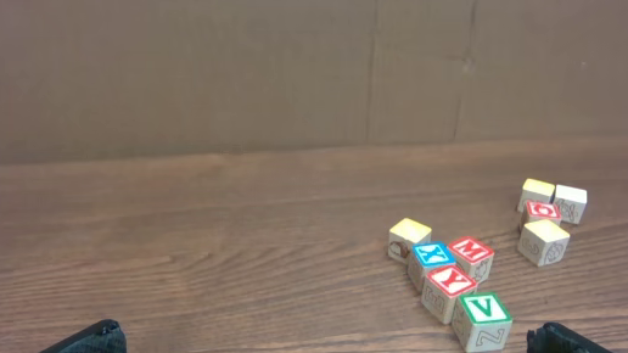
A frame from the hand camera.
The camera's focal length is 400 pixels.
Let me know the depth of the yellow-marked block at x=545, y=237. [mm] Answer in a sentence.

The yellow-marked block at x=545, y=237 is at a depth of 362 mm.

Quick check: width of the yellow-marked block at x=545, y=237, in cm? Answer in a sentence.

From the image, the width of the yellow-marked block at x=545, y=237 is estimated at 4.2 cm.

